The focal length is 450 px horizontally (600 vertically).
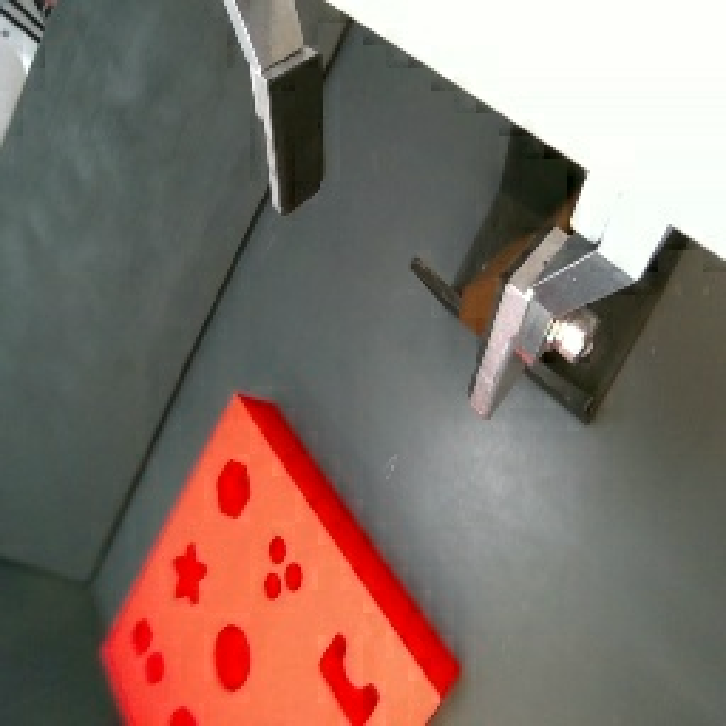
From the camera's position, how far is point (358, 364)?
1.235ft

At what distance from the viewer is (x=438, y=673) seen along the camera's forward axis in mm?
282

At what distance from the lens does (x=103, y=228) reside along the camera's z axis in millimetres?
419

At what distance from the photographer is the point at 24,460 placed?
454mm

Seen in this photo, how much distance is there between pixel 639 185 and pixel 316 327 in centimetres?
34.3

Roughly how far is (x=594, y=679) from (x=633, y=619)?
3.7cm

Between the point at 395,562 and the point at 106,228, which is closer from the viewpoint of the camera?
the point at 395,562

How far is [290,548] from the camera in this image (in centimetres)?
32.7

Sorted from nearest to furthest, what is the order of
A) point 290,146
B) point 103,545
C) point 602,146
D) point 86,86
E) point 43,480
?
point 602,146
point 290,146
point 86,86
point 43,480
point 103,545

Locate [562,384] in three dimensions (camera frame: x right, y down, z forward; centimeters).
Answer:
(11.4, 0.7, 24.2)

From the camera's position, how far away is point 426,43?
8.6 cm

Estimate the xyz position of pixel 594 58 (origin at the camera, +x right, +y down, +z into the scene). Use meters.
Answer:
(0.036, -0.034, 0.066)

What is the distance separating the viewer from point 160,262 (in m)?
0.437

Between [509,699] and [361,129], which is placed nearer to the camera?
[509,699]

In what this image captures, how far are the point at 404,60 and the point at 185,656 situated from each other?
425mm

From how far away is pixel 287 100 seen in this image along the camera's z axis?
0.118 meters

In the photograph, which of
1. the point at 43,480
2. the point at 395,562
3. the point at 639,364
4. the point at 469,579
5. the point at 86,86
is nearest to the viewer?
the point at 639,364

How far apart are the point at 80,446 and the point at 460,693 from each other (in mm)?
409

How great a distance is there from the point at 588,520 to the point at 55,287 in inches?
18.80

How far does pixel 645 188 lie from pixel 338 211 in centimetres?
35.5

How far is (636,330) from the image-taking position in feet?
0.911

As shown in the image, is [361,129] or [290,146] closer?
[290,146]

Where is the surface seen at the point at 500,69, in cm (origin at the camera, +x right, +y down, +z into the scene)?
(2.5, -3.9, 7.7)
